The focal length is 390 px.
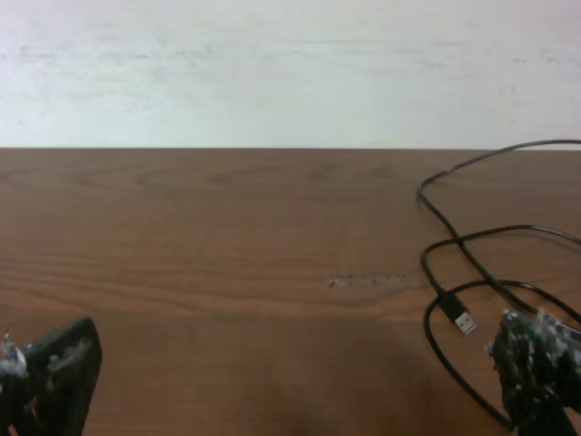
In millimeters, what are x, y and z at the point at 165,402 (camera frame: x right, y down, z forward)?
(-84, 123, 261)

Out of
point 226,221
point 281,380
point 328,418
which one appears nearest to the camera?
point 328,418

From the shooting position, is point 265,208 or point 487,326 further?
point 265,208

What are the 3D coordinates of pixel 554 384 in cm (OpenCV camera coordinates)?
(5.1, 3.2, 7.5)

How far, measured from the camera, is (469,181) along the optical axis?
0.518 meters

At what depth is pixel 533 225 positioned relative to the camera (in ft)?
1.396

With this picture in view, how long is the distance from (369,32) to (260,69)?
15.7 centimetres

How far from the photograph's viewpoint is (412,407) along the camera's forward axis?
256 mm

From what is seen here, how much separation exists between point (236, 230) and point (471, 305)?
241 mm

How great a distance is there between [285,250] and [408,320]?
5.45 inches

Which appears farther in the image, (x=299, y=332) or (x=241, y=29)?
(x=241, y=29)

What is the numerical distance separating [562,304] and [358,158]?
0.329m

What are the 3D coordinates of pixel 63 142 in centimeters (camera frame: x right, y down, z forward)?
(-36.8, -12.3, 63.2)

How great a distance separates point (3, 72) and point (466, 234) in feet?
2.219

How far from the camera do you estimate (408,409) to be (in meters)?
0.254

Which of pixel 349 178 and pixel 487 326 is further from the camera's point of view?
pixel 349 178

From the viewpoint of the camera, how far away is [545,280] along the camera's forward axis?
0.353 m

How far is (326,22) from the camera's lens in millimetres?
520

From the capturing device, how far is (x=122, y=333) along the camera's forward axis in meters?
0.312

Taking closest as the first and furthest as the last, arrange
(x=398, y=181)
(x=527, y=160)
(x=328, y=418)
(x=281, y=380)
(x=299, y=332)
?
(x=328, y=418) < (x=281, y=380) < (x=299, y=332) < (x=398, y=181) < (x=527, y=160)

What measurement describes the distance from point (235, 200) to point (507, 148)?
423 millimetres

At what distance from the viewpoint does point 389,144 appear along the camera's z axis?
608 millimetres

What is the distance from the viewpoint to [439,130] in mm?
591
